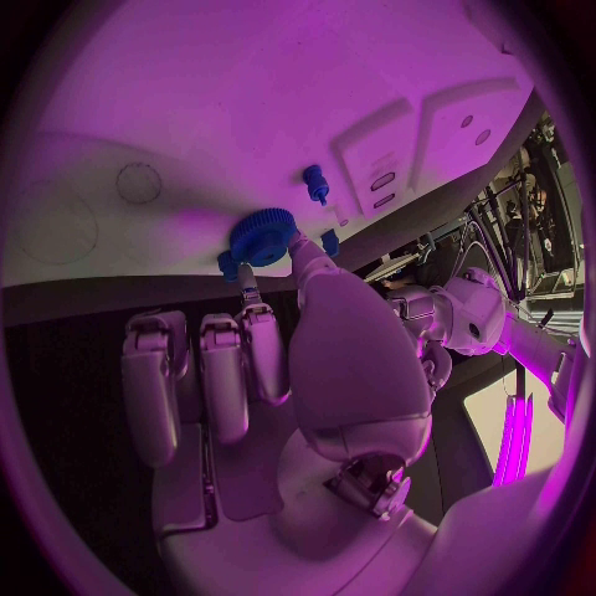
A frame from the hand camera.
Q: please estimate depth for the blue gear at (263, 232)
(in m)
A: Around 0.122 m.
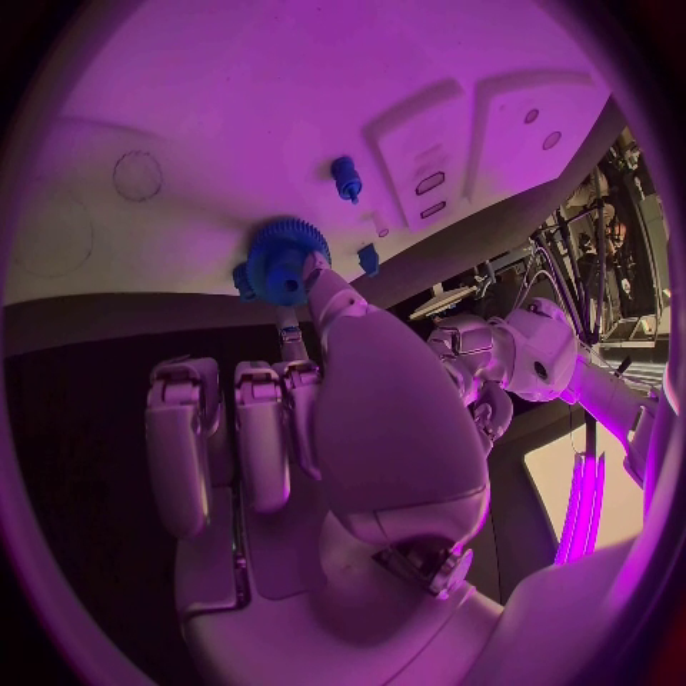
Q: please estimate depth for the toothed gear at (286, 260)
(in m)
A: Around 0.115 m.
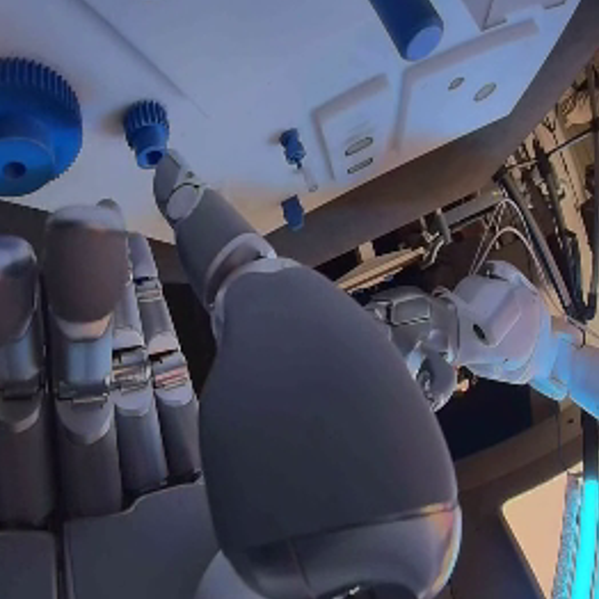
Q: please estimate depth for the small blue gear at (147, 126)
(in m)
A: Around 0.115 m.
